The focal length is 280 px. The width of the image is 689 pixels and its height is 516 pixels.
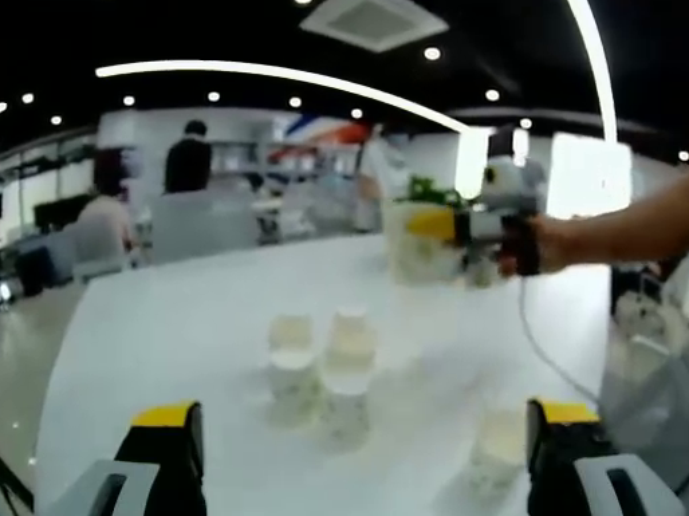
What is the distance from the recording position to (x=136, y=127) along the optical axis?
3435mm

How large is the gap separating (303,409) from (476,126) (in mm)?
6412

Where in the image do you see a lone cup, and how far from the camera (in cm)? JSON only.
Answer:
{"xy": [496, 446], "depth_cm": 18.2}

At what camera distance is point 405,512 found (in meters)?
0.19

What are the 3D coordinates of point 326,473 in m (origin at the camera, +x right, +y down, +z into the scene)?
(-0.022, 0.225, 0.237)

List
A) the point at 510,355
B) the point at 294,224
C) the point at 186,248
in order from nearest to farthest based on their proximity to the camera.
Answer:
the point at 510,355 < the point at 186,248 < the point at 294,224

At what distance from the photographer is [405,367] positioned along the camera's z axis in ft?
1.41

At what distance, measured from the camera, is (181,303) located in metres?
0.62

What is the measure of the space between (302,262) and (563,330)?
83.2 cm

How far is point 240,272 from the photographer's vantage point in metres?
0.86

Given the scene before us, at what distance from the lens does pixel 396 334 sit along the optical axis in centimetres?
53.4

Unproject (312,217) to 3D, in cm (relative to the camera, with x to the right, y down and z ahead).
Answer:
(-31.8, -40.9, 287.5)

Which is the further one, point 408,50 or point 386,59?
point 386,59

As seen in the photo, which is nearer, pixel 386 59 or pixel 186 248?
pixel 186 248

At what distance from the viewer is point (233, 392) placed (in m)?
0.35

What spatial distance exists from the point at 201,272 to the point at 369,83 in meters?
4.80

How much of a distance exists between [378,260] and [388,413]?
73.4cm

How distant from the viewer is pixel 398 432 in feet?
0.98
